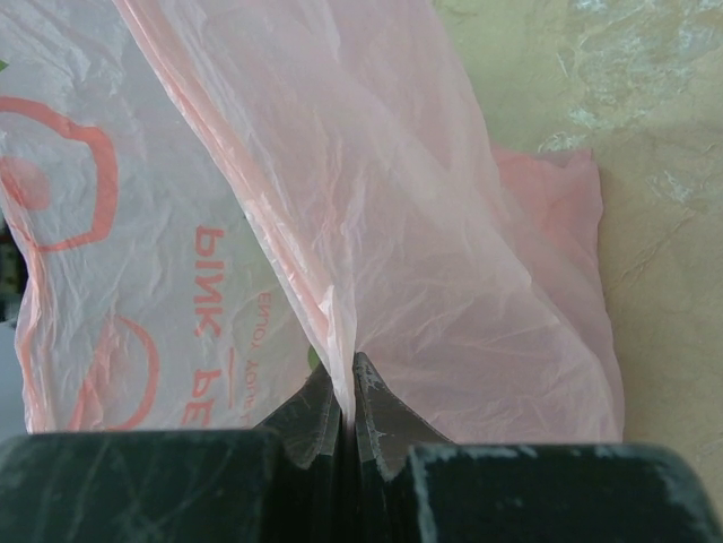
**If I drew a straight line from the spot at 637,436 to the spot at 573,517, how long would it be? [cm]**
27.9 cm.

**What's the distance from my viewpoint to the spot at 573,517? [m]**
0.030 m.

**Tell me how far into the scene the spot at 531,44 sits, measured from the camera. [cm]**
33.4 cm.

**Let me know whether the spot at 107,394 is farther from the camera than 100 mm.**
Yes.

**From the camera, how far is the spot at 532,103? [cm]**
33.0 cm.

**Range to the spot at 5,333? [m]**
0.689 m.

